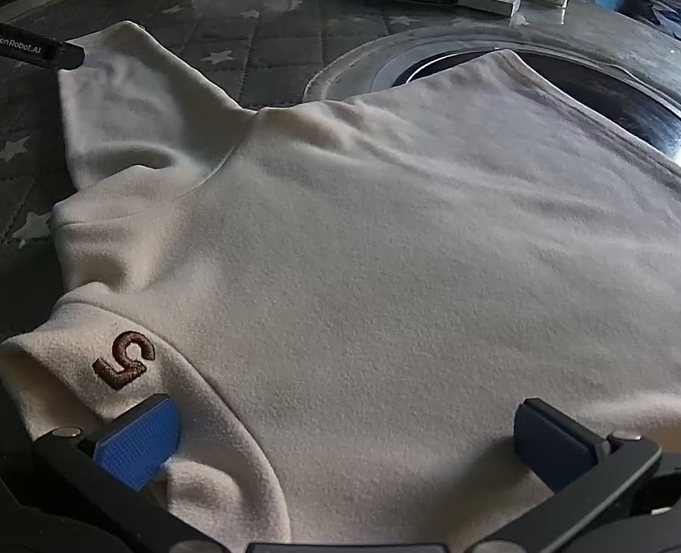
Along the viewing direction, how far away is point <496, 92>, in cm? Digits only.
31.2
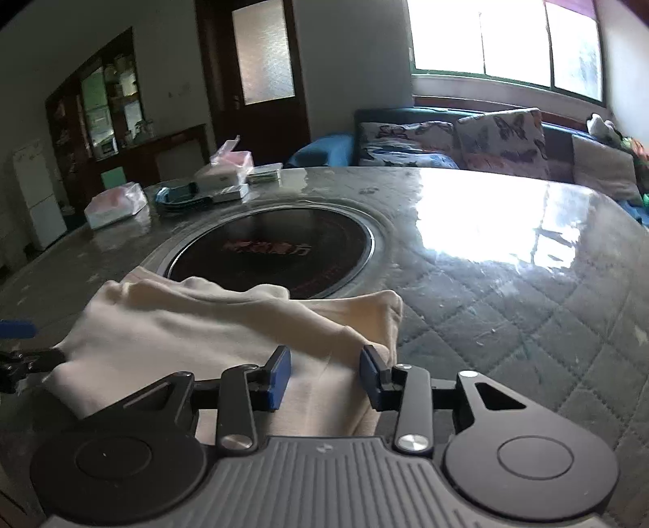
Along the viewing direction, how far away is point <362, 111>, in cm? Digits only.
179.9
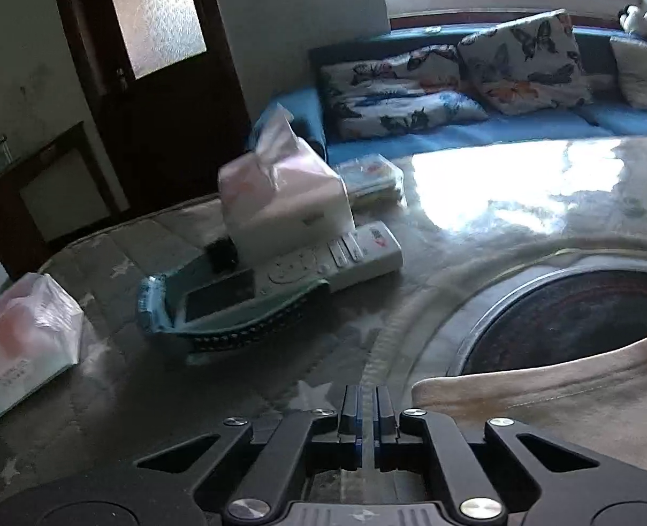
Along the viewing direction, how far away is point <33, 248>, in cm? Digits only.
215.3
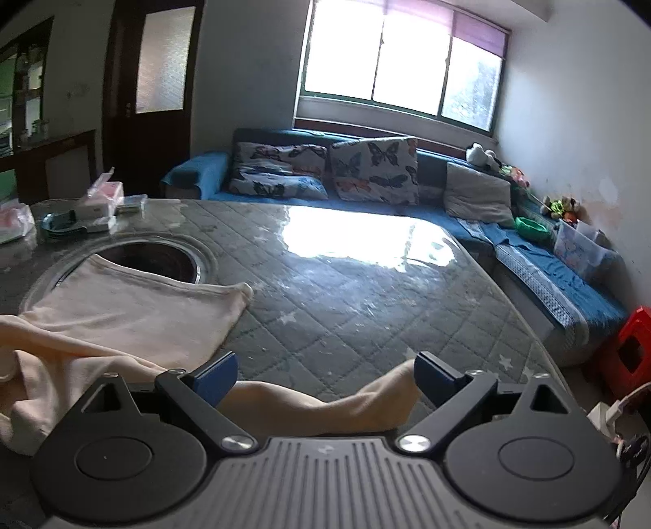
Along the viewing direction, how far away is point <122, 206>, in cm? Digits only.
53.5
